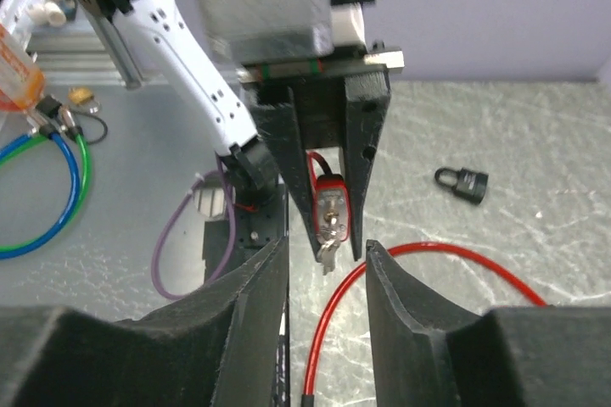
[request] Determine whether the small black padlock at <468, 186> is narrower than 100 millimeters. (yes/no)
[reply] Yes
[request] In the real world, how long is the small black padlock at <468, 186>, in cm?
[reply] 8.8
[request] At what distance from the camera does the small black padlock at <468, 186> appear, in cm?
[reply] 63.0
